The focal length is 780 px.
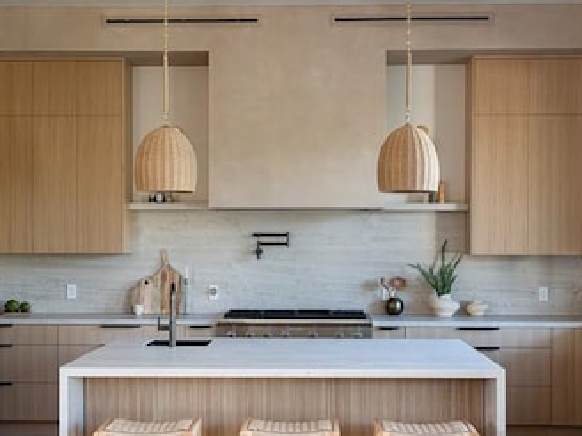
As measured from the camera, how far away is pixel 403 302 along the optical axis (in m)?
5.99

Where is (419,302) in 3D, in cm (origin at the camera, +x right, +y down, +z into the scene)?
(100, 66, 600)

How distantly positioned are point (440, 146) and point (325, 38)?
124 centimetres

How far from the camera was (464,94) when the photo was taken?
6014mm

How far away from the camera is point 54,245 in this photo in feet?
18.8

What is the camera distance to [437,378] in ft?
11.6

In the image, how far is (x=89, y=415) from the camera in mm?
3707

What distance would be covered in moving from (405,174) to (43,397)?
327cm

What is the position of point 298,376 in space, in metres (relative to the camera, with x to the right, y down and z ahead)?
(0.03, 0.69, 3.33)

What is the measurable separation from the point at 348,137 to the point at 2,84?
2.58m

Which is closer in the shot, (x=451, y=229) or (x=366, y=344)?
(x=366, y=344)

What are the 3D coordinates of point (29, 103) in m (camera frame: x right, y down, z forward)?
(-1.93, -0.84, 5.77)

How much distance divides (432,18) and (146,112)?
2.27 m

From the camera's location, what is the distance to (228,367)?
131 inches

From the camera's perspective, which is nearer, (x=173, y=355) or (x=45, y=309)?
(x=173, y=355)

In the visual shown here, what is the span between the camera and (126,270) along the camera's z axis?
605 centimetres

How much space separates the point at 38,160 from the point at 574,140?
12.9 ft

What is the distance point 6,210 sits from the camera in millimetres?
5751

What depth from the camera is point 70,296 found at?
605 cm

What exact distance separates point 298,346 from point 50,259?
2.91m
